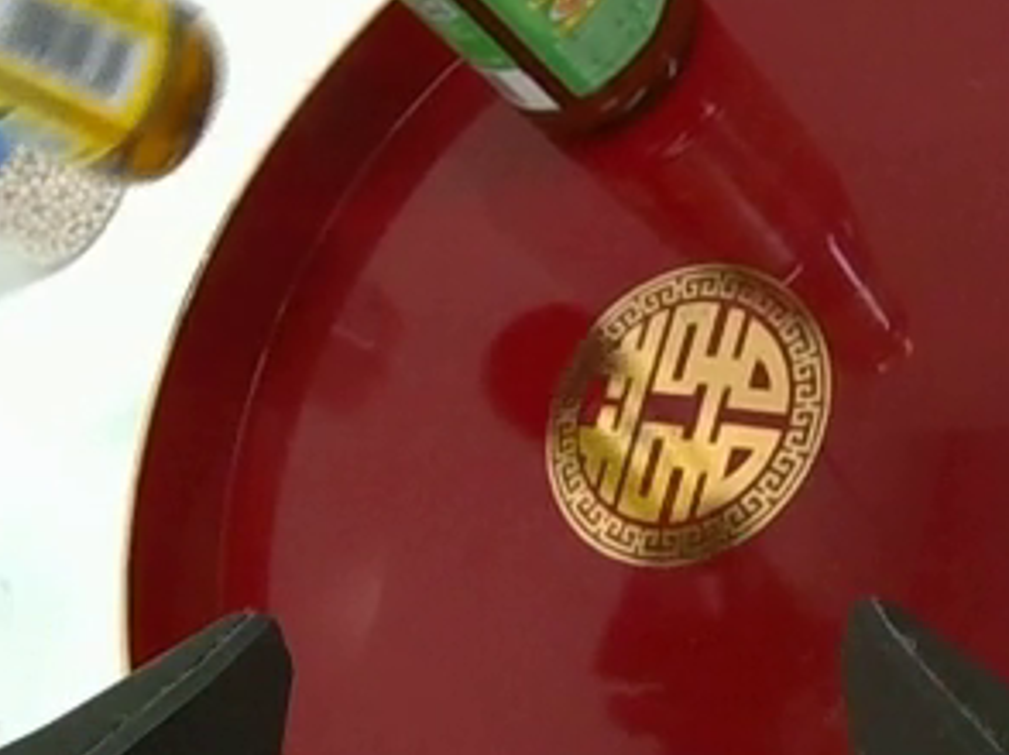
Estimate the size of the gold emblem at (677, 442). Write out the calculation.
Real span ≈ 6.9 cm
Edge pixels: (620, 557), (761, 275)
Span in pixels = √((761 - 620)² + (557 - 275)²) = 315 px
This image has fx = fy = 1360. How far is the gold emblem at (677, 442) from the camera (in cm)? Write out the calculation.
Distance = focal length · real span / span in pixels = 1360 · 6.9 / 315 = 29.8 cm
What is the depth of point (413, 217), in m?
0.367
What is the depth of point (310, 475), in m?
0.355
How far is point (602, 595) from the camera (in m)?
0.293
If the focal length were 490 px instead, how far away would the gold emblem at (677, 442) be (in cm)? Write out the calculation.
Distance = focal length · real span / span in pixels = 490 · 6.9 / 315 = 10.7 cm
